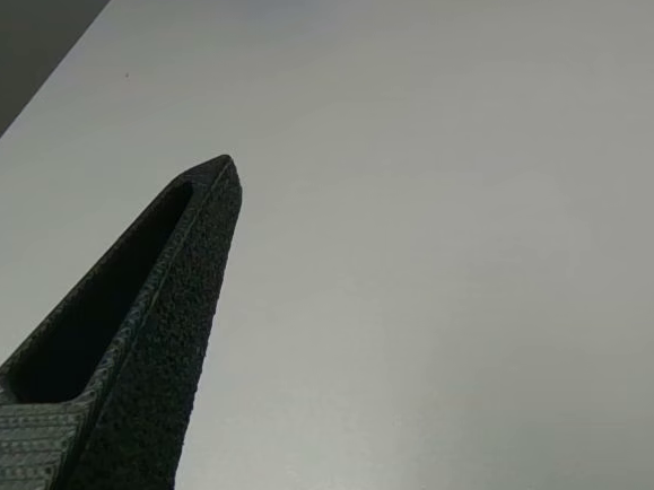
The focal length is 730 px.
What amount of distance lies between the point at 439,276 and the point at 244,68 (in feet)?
0.712

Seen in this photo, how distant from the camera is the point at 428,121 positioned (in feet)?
1.185

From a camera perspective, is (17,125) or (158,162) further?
(17,125)

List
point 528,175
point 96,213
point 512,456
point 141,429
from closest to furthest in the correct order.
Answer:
point 141,429 < point 512,456 < point 528,175 < point 96,213

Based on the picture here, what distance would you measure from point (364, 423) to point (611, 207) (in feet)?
0.439

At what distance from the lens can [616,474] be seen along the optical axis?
210 mm

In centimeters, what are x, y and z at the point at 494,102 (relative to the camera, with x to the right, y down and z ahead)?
(8.5, -7.2, 35.9)

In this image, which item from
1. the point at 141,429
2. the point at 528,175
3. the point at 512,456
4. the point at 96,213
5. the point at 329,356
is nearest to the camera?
the point at 141,429

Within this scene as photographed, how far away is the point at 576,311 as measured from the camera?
0.256 m

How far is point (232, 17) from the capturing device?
50.1 cm

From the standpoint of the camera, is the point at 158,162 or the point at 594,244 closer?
the point at 594,244

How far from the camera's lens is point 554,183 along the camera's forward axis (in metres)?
0.307

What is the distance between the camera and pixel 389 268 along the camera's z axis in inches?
11.67

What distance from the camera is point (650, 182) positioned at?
0.291m

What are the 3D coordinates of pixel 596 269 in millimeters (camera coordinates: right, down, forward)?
(103, 10, 266)

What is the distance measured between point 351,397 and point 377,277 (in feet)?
0.182

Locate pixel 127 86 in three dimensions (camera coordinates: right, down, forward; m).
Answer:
(-0.116, -0.096, 0.462)

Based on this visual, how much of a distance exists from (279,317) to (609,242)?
132mm

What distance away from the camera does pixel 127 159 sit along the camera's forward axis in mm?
403

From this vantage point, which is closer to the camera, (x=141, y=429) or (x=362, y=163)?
(x=141, y=429)

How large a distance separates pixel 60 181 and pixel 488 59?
23.2cm

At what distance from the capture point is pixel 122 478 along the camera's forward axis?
8.6cm

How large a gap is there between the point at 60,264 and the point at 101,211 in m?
0.035
